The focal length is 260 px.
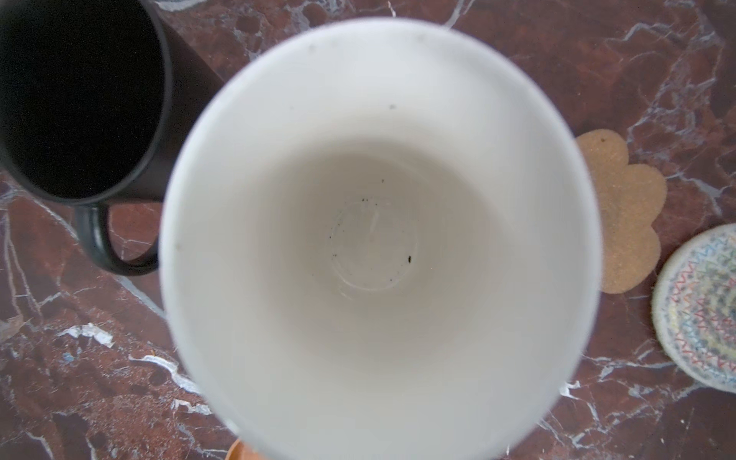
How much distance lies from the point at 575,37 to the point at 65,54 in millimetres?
304

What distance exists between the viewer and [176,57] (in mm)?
103

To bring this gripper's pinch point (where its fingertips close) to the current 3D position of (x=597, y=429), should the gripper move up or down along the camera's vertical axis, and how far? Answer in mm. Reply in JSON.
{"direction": "down", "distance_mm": 86}

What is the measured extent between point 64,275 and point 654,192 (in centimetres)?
47.3

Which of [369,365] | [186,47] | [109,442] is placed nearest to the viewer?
[369,365]

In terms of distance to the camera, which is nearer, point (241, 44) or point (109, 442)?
point (241, 44)

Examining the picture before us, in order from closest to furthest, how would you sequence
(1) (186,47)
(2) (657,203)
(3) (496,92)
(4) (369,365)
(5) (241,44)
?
(3) (496,92)
(4) (369,365)
(1) (186,47)
(2) (657,203)
(5) (241,44)

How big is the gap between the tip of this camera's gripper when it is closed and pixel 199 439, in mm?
222

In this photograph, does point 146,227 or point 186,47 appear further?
point 146,227

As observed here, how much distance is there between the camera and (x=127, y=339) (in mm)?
229

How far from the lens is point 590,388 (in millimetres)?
190

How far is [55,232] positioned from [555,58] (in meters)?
0.432

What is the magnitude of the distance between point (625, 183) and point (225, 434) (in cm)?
35.6

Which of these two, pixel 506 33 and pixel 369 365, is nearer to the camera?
pixel 369 365

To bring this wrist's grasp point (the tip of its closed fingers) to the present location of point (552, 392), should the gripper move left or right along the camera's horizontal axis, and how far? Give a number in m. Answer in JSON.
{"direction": "right", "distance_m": 0.037}

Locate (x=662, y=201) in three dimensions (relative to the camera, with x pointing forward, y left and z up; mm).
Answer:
(175, -206, 19)

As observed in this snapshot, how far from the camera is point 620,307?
186mm

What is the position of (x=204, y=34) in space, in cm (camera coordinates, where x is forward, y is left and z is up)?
(21.2, 12.5, 15.1)

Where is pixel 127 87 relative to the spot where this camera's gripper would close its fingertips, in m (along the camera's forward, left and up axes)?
(0.059, 0.135, 0.131)

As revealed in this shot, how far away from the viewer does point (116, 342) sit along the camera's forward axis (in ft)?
0.755

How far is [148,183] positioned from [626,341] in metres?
0.307

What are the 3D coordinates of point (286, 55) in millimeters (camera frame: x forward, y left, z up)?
(49, 13, 31)

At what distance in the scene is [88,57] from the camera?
0.133m

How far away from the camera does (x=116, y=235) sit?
22.7cm

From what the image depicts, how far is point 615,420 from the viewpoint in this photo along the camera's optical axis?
0.189 metres

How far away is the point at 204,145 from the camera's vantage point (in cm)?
5.1

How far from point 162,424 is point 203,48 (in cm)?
30.3
